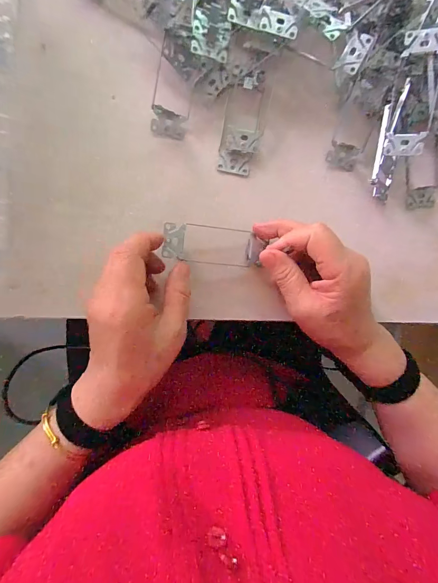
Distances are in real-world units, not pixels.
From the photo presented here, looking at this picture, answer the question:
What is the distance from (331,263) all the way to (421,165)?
0.583 feet

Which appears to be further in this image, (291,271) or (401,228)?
(401,228)

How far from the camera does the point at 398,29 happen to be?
283 millimetres

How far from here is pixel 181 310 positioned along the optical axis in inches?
10.58

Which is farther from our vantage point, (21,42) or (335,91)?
(335,91)

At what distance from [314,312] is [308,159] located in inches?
6.29

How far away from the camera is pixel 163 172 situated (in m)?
0.31

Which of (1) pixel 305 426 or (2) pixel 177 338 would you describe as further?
(1) pixel 305 426

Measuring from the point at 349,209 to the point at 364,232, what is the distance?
0.03 m

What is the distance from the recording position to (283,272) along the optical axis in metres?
0.27

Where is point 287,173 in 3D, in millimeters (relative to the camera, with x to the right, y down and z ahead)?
(71, -122, 316)

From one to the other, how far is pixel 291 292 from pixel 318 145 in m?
0.16

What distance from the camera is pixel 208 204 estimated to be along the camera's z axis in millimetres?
323

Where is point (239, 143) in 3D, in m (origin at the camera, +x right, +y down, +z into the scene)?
(0.021, -0.146, 0.304)

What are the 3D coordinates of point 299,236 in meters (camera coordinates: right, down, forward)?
(0.069, -0.047, 0.264)

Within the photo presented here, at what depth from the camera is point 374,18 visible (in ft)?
0.95

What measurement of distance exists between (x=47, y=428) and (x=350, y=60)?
426mm

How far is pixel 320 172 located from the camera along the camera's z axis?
1.034 ft

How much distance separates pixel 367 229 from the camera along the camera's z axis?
0.33m

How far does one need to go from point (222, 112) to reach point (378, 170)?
16.4 cm

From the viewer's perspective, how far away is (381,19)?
0.29 metres
